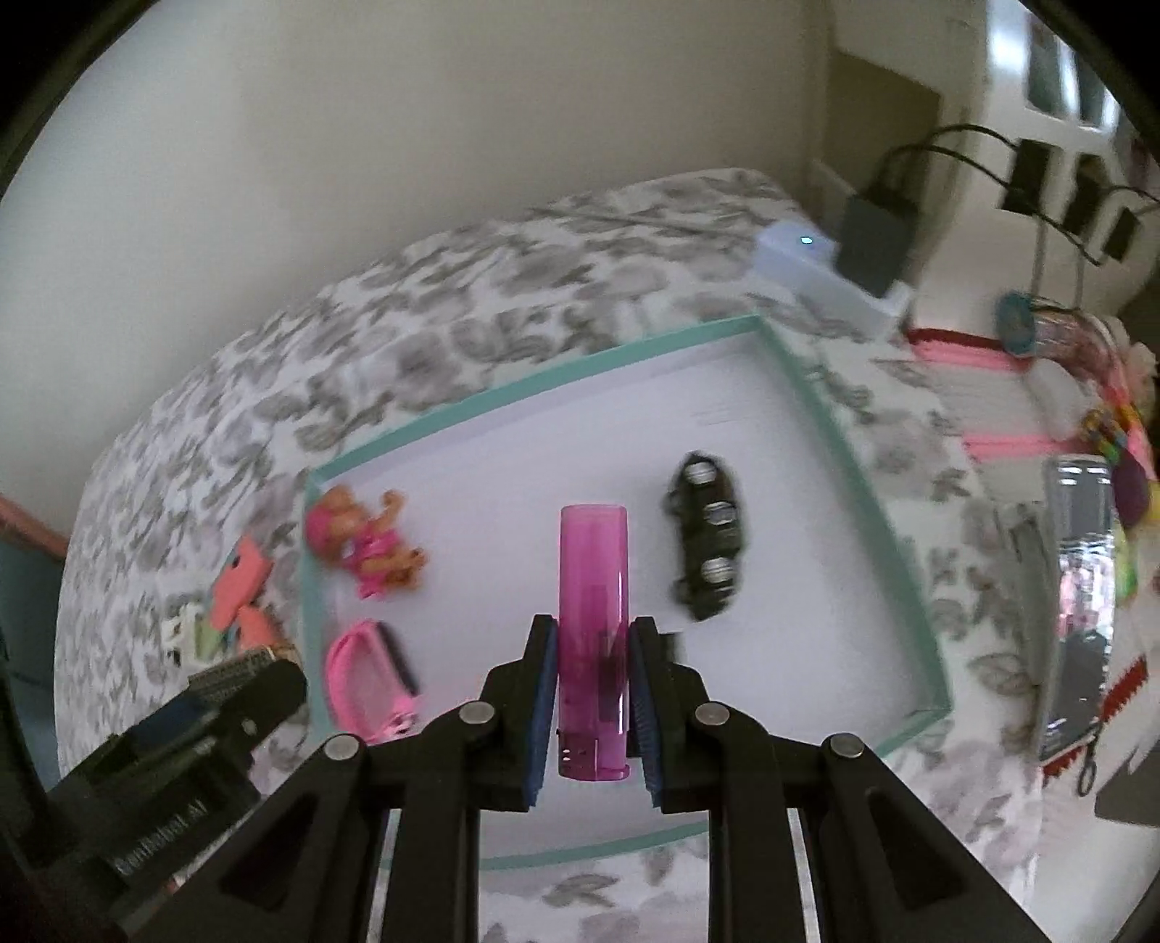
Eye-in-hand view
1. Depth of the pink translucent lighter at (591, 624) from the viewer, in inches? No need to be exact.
5 inches
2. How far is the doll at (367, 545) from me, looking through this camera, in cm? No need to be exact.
21 centimeters
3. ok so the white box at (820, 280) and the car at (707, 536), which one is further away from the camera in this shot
the white box
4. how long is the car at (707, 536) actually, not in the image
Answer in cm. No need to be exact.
7 centimeters
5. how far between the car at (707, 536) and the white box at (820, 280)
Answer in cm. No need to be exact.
21 centimeters
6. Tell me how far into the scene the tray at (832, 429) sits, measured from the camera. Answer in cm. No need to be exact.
20 centimeters
